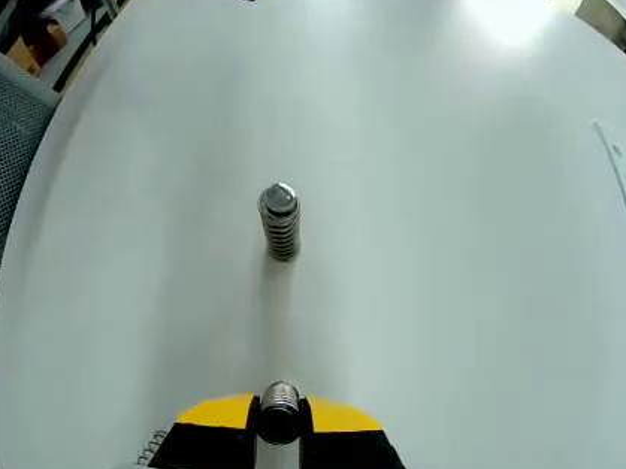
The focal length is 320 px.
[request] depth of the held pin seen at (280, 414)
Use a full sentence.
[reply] The distance from the camera to the held pin seen at (280, 414) is 3.7 inches.
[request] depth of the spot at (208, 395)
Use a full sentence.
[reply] The distance from the camera to the spot at (208, 395) is 5.4 inches.
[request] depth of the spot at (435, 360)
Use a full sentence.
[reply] The distance from the camera to the spot at (435, 360) is 5.9 inches.
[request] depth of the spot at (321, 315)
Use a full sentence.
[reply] The distance from the camera to the spot at (321, 315) is 6.1 inches.
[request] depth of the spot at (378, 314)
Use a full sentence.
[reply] The distance from the camera to the spot at (378, 314) is 6.2 inches.
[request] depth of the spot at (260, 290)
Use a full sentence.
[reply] The distance from the camera to the spot at (260, 290) is 6.2 inches.
